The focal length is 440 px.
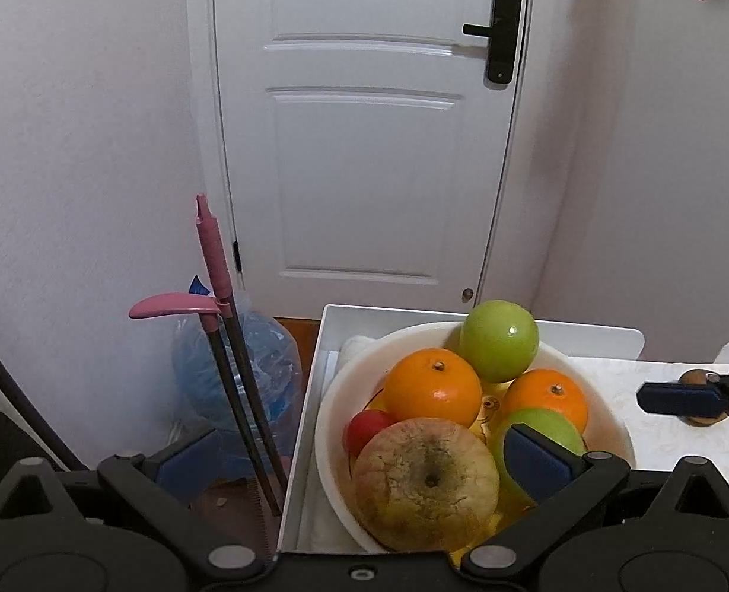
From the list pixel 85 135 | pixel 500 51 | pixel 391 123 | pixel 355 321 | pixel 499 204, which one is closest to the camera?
pixel 355 321

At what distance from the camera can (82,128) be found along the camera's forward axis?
1.916 ft

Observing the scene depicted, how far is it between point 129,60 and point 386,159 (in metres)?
0.671

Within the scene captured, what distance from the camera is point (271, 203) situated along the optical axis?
1199 mm

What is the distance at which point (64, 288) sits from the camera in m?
0.589

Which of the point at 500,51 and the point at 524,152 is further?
the point at 524,152

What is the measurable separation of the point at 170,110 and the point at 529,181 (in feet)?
3.011

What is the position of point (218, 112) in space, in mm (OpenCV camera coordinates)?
(-372, -478, 1031)

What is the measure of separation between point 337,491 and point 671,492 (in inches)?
6.54

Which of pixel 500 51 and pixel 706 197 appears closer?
pixel 706 197

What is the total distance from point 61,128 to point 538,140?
1.048m

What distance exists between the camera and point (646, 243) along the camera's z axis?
28.10 inches

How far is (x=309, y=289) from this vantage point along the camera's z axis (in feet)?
4.522

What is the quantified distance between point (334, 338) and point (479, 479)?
0.152 m

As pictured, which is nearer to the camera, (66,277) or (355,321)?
(355,321)

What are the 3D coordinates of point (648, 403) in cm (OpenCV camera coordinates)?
(15.3, 5.5, 19.8)

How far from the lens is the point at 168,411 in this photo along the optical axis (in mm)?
993

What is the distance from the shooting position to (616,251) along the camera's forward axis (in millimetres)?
839

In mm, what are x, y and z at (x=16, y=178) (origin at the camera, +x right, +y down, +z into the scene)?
(-471, -172, 450)

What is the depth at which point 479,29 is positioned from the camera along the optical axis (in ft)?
2.802

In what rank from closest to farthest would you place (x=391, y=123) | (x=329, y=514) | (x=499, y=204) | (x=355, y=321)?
(x=329, y=514), (x=355, y=321), (x=391, y=123), (x=499, y=204)

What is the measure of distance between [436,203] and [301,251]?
41.6 centimetres

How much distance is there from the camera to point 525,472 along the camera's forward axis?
118 millimetres
